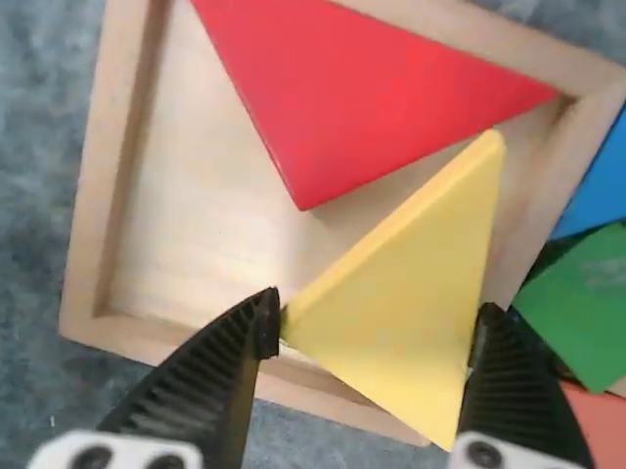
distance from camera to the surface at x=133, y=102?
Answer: 11.6 cm, roughly.
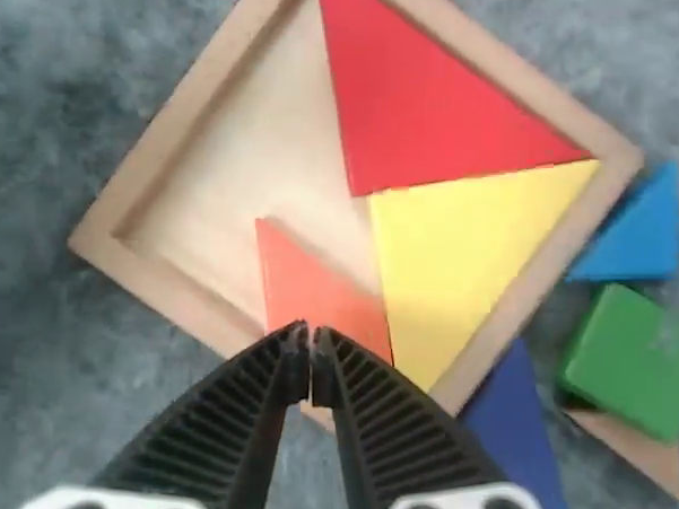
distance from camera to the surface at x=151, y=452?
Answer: 8.3 cm, roughly.
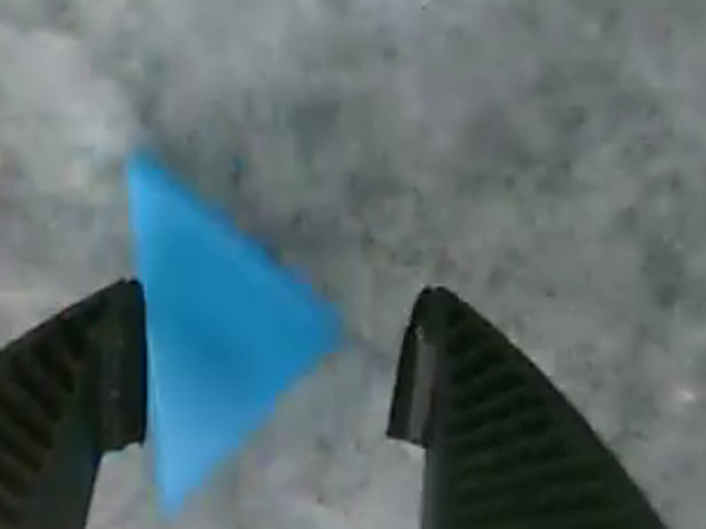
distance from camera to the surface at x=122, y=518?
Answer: 14.7 cm, roughly.
